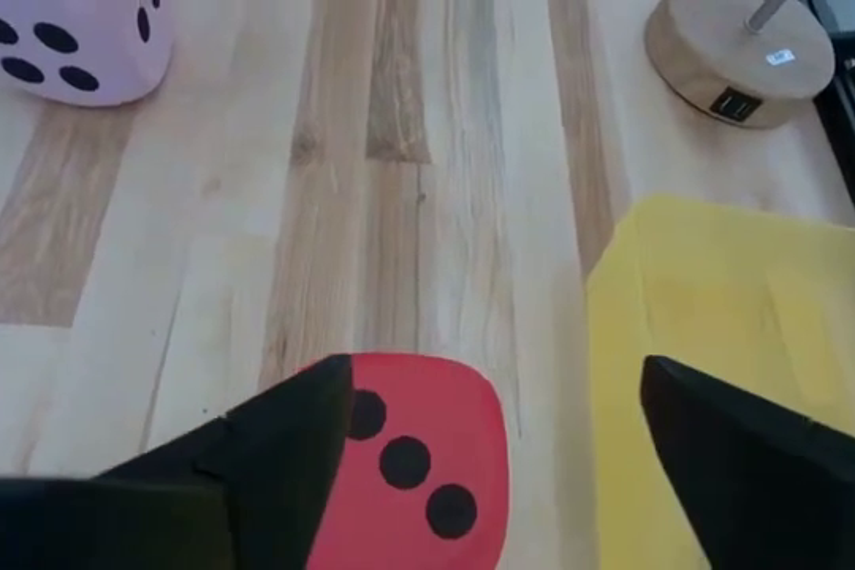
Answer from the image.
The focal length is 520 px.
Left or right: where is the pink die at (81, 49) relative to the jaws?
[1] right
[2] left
2
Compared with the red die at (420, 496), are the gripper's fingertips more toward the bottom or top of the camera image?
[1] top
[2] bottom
1
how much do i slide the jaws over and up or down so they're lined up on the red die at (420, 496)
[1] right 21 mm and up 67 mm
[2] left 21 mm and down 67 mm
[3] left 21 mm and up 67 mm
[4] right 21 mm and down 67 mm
2
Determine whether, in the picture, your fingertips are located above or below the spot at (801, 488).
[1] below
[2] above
2
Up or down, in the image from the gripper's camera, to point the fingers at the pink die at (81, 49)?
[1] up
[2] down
1
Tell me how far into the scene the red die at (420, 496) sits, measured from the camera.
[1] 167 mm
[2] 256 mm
1
